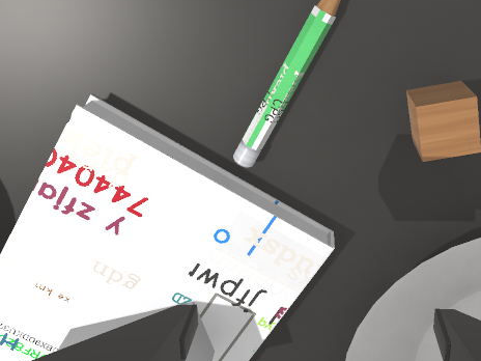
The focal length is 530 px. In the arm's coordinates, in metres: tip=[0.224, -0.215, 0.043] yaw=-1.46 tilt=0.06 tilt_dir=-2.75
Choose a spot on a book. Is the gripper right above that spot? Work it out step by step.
Book: at (144, 246)
Going straight down, the gripper lands at: (315, 180)
Error right in the image ≈ -0.076 m
Error up in the image ≈ -0.027 m
Image right, in the arm's axes = (cos(yaw), sin(yaw)) = (cos(-1.46), sin(-1.46)) = (0.111, -0.994)
Image up, in the arm's axes = (-sin(yaw), cos(yaw)) = (0.994, 0.111)
Move = error right × image right + error up × image up = -0.076 × (0.111, -0.994) + (-0.027) × (0.994, 0.111) = (-0.035, 0.073) m
Goal = tip + move = (0.224, -0.215) + (-0.035, 0.073) = (0.189, -0.142) m
Length of the move = √((-0.035)² + 0.073²) = 0.081 m
Lined up (within 0.02 m)? 0.081 ≥ 0.02, so no
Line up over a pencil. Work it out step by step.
Pencil: at (291, 72)
Going straight down, the gripper lands at: (315, 180)
Error right in the image ≈ -0.010 m
Error up in the image ≈ 0.052 m
Image right, in the arm's axes = (cos(yaw), sin(yaw)) = (cos(-1.46), sin(-1.46)) = (0.111, -0.994)
Image up, in the arm's axes = (-sin(yaw), cos(yaw)) = (0.994, 0.111)
Move = error right × image right + error up × image up = -0.010 × (0.111, -0.994) + 0.052 × (0.994, 0.111) = (0.051, 0.016) m
Goal = tip + move = (0.224, -0.215) + (0.051, 0.016) = (0.275, -0.199) m
Length of the move = √(0.051² + 0.016²) = 0.053 m
Already lined up (within 0.02 m)? 0.053 ≥ 0.02, so no
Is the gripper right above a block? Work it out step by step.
Block: at (444, 120)
Going straight down, the gripper lands at: (315, 180)
Error right in the image ≈ 0.050 m
Error up in the image ≈ 0.037 m
Image right, in the arm's axes = (cos(yaw), sin(yaw)) = (cos(-1.46), sin(-1.46)) = (0.111, -0.994)
Image up, in the arm's axes = (-sin(yaw), cos(yaw)) = (0.994, 0.111)
Move = error right × image right + error up × image up = 0.050 × (0.111, -0.994) + 0.037 × (0.994, 0.111) = (0.042, -0.046) m
Goal = tip + move = (0.224, -0.215) + (0.042, -0.046) = (0.266, -0.261) m
Length of the move = √(0.042² + (-0.046)²) = 0.062 m
Lined up (within 0.02 m)? 0.062 ≥ 0.02, so no
